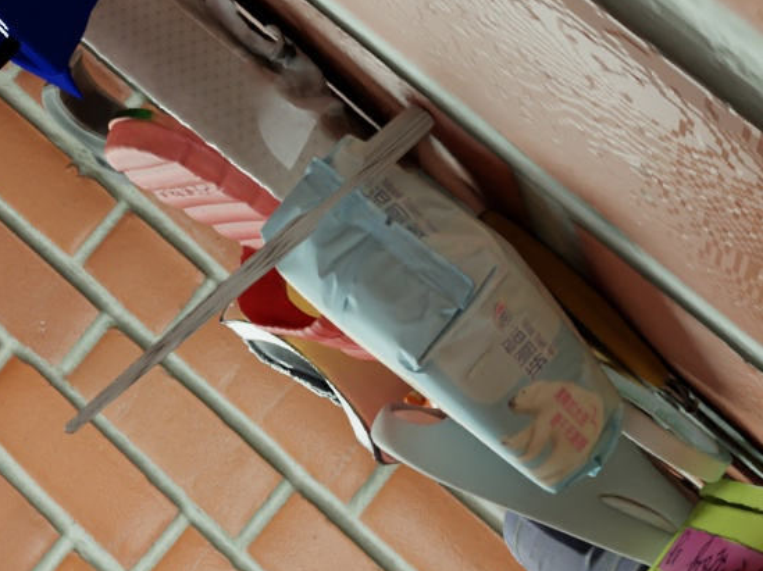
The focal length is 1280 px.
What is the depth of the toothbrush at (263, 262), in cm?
48.7
